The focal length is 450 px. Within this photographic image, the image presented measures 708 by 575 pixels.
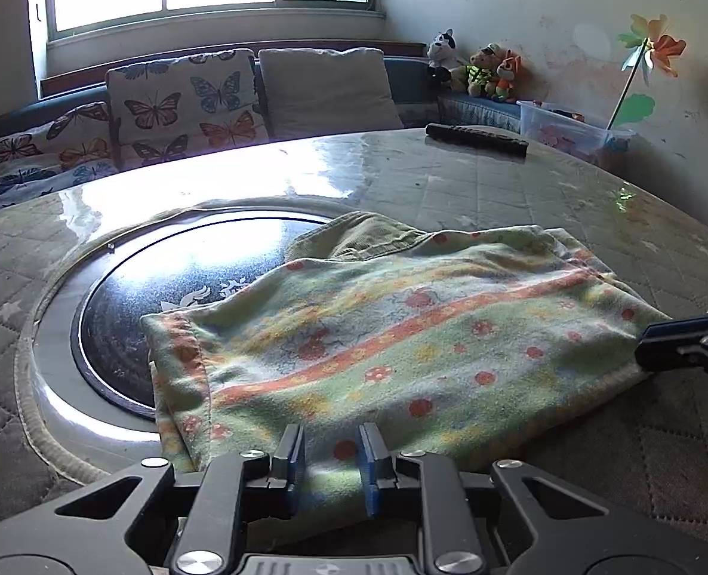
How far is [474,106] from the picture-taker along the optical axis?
1.961 m

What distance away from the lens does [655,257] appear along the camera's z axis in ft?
1.236

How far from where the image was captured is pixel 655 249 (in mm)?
392

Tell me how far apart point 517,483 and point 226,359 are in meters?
0.165

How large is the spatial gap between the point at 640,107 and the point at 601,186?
3.609ft

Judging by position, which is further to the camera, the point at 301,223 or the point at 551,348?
the point at 301,223

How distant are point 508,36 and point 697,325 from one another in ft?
7.205

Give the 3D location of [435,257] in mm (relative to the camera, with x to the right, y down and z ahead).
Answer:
(56, -21, 304)

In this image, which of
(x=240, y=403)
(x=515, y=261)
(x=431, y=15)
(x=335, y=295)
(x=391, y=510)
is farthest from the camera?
(x=431, y=15)

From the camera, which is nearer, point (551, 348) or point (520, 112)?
point (551, 348)

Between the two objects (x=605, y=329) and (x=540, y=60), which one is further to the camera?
(x=540, y=60)

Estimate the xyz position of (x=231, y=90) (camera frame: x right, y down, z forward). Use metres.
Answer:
(-0.485, -0.817, 1.645)

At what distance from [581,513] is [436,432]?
0.102 meters

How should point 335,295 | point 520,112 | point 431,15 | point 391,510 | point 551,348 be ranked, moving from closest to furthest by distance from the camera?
point 391,510
point 551,348
point 335,295
point 520,112
point 431,15

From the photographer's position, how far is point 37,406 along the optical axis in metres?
0.193

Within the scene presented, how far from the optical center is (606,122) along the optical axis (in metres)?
1.571

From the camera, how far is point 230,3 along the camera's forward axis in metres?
2.243

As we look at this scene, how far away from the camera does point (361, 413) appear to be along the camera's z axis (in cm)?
17.7

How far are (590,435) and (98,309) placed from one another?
0.318 meters

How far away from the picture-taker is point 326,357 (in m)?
0.215

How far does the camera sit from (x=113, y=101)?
146.1cm

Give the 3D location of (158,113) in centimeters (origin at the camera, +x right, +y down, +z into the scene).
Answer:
(-75.3, -70.3, 153.0)

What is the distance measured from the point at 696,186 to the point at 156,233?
5.805ft
